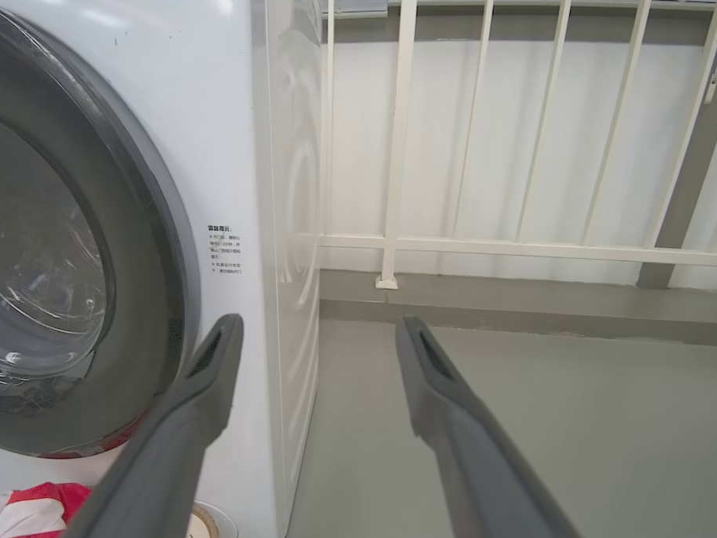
1. Check whether the distance from the camera to the door @ (149,241) exceeds 0.7 metres.
(A) Yes
(B) No
B
2. Tell me by how much the white railing @ (512,248) is farther from the camera than the spot at pixel (544,446).
(A) 0.91 metres
(B) 0.53 metres
B
3. farther from camera: the spot at pixel (345,110) or the spot at pixel (254,137)?
(A) the spot at pixel (345,110)
(B) the spot at pixel (254,137)
A
4. Which one is more distant from the lens: the spot at pixel (593,329) or the spot at pixel (180,54)?
(A) the spot at pixel (180,54)
(B) the spot at pixel (593,329)
B
5. How far away from the viewer does the spot at pixel (516,293) sit?
(A) 1.39 metres
(B) 0.72 metres
(C) 0.37 metres
A
6. Tell me the distance between the camera and the spot at pixel (374,5).
(A) 0.79 metres
(B) 1.20 metres
B
7. What's the distance between the white railing @ (512,248) and the door @ (149,241)?
(A) 0.39 metres
(B) 2.22 metres
(C) 0.69 metres
(D) 1.24 metres
D
8. What is the distance between the spot at pixel (516,293) and the spot at pixel (374,5), measured point to point?
(A) 1.99 metres
(B) 1.01 metres
(C) 0.26 metres
(D) 0.51 metres
B
